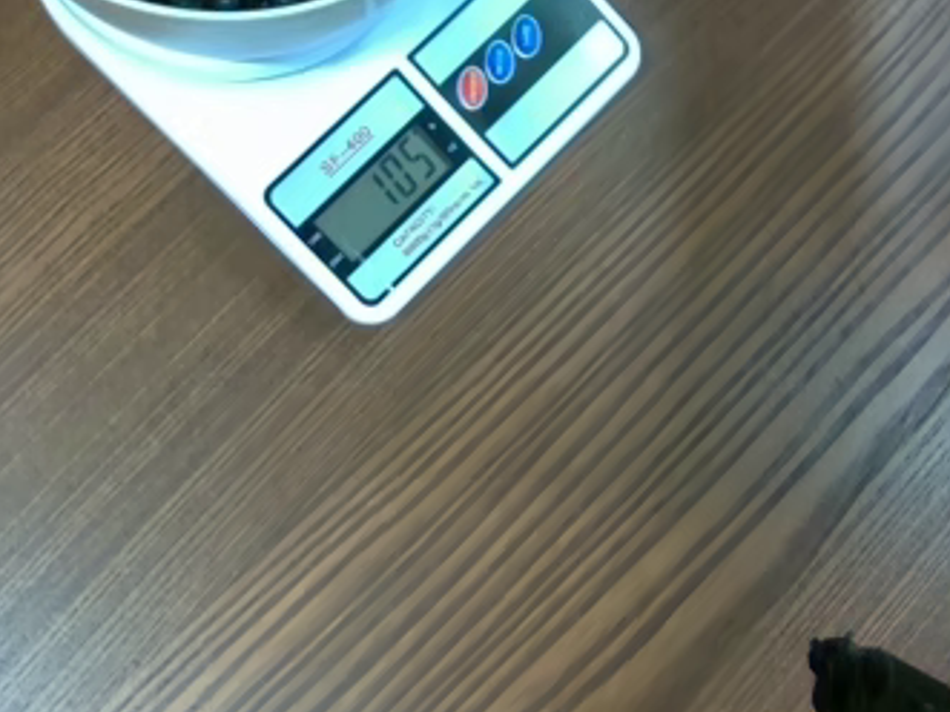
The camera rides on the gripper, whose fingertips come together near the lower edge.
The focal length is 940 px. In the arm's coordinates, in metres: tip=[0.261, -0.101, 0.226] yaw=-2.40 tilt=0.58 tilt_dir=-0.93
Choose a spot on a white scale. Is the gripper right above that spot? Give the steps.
White scale: at (374, 153)
Going straight down, the gripper lands at: (354, 530)
Error right in the image ≈ 0.005 m
Error up in the image ≈ 0.131 m
Image right, in the arm's axes = (cos(yaw), sin(yaw)) = (cos(-2.40), sin(-2.40)) = (-0.737, -0.675)
Image up, in the arm's axes = (-sin(yaw), cos(yaw)) = (0.675, -0.737)
Move = error right · image right + error up · image up = 0.005 · (-0.737, -0.675) + 0.131 · (0.675, -0.737) = (0.085, -0.100) m
Goal = tip + move = (0.261, -0.101) + (0.085, -0.100) = (0.346, -0.201) m
Length of the move = √(0.085² + (-0.100)²) = 0.131 m
Lined up (within 0.02 m)? 0.131 ≥ 0.02, so no
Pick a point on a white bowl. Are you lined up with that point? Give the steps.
White bowl: at (208, 35)
Going straight down, the gripper lands at: (354, 530)
Error right in the image ≈ -0.044 m
Error up in the image ≈ 0.142 m
Image right, in the arm's axes = (cos(yaw), sin(yaw)) = (cos(-2.40), sin(-2.40)) = (-0.737, -0.675)
Image up, in the arm's axes = (-sin(yaw), cos(yaw)) = (0.675, -0.737)
Move = error right · image right + error up · image up = -0.044 · (-0.737, -0.675) + 0.142 · (0.675, -0.737) = (0.128, -0.075) m
Goal = tip + move = (0.261, -0.101) + (0.128, -0.075) = (0.389, -0.176) m
Length of the move = √(0.128² + (-0.075)²) = 0.148 m
Lined up (within 0.02 m)? 0.148 ≥ 0.02, so no
